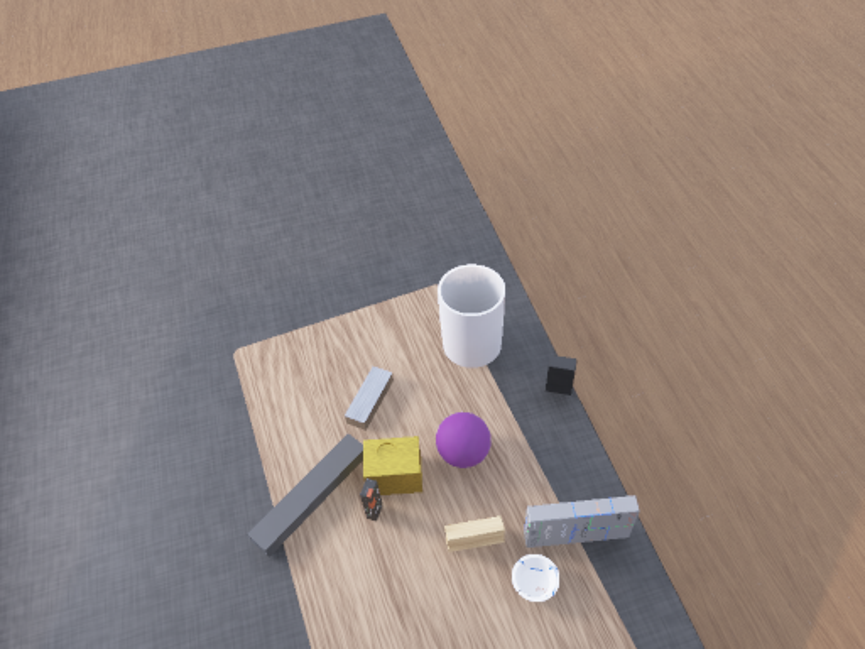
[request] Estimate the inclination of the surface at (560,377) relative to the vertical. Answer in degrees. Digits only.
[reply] 1
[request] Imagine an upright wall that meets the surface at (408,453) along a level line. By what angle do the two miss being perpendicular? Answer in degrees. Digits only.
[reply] 0
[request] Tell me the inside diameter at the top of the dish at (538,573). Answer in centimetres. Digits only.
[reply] 4.4
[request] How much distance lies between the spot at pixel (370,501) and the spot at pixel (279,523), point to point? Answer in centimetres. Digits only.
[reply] 11.5
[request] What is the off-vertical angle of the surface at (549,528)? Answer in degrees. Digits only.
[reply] 1
